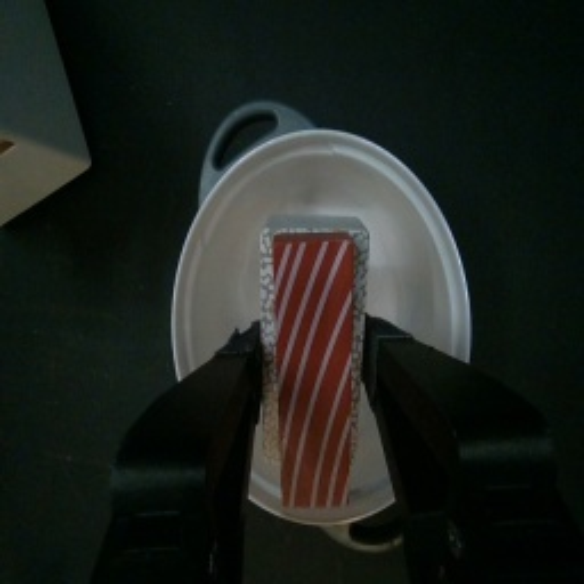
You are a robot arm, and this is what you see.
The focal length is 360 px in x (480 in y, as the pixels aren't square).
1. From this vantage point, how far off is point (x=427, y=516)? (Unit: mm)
Somewhere near 99 mm.
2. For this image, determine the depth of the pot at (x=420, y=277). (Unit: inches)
The depth is 6.1 in.
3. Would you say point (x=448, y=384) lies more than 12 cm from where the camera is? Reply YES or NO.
NO
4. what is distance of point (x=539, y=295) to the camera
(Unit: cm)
About 17.7 cm from the camera.
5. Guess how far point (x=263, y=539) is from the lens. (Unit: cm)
Its depth is about 20.7 cm.
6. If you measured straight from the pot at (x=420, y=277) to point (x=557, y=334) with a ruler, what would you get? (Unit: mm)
My estimate is 82 mm.
